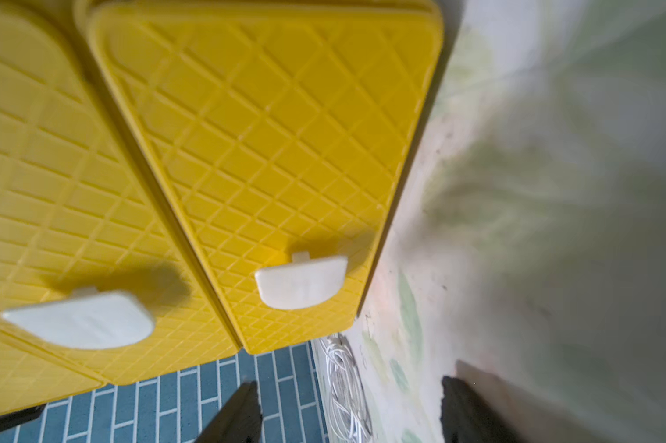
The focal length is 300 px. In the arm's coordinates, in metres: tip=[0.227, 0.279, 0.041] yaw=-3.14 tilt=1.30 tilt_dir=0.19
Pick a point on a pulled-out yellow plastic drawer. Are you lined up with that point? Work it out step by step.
Pulled-out yellow plastic drawer: at (266, 59)
Going straight down, the gripper lands at: (437, 364)
Offset right in the picture ≈ -0.026 m
Offset up in the picture ≈ 0.086 m
Picture right, in the arm's axes = (cos(yaw), sin(yaw)) = (cos(-3.14), sin(-3.14)) = (-1.000, -0.002)
Picture up, in the arm's axes = (-sin(yaw), cos(yaw)) = (0.002, -1.000)
Move = offset right · picture right + offset up · picture up = -0.026 · (-1.000, -0.002) + 0.086 · (0.002, -1.000) = (0.026, -0.086) m
Target = tip + move = (0.227, 0.279) + (0.026, -0.086) = (0.253, 0.193) m
Distance to move = √(0.026² + (-0.086)²) = 0.090 m
Lined up (within 0.02 m)? 0.090 ≥ 0.02, so no
